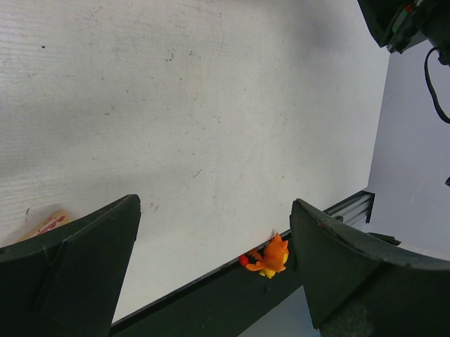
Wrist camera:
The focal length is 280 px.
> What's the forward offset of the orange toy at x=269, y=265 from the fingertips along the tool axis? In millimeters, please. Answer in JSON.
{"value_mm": 80}
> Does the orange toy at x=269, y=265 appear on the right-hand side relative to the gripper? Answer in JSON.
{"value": true}
